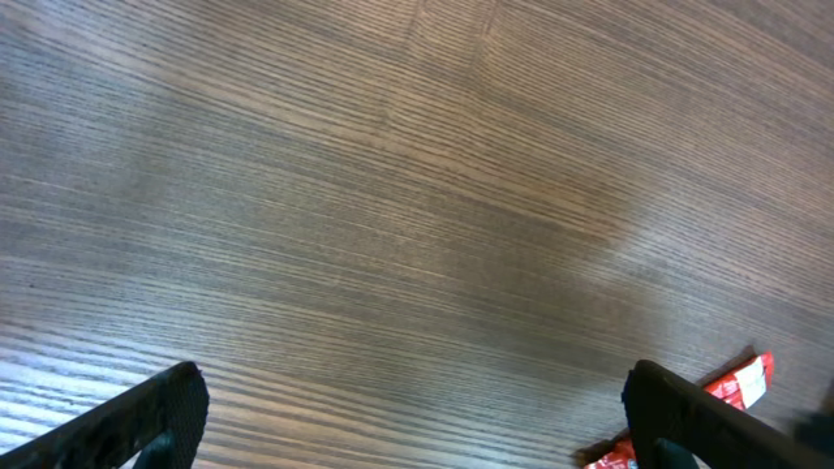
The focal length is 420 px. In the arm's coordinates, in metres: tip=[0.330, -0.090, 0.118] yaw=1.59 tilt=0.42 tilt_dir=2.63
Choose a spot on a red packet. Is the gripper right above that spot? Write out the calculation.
Red packet: pixel (743, 384)
Spot straight below the gripper: (360, 274)
Gap right in the image ≈ 0.258 m
Gap up in the image ≈ -0.083 m
Image right, in the arm's axes = (cos(yaw), sin(yaw)) = (cos(1.59), sin(1.59)) = (-0.019, 1.000)
Image up, in the arm's axes = (-sin(yaw), cos(yaw)) = (-1.000, -0.019)
Move = gap right * image right + gap up * image up = 0.258 * (-0.019, 1.000) + (-0.083) * (-1.000, -0.019) = (0.078, 0.260) m
New position = tip + move = (0.330, -0.090) + (0.078, 0.260) = (0.408, 0.170) m
Length of the move = sqrt(0.078^2 + 0.260^2) = 0.271 m
Lined up (within 0.02 m)? 0.271 >= 0.02, so no
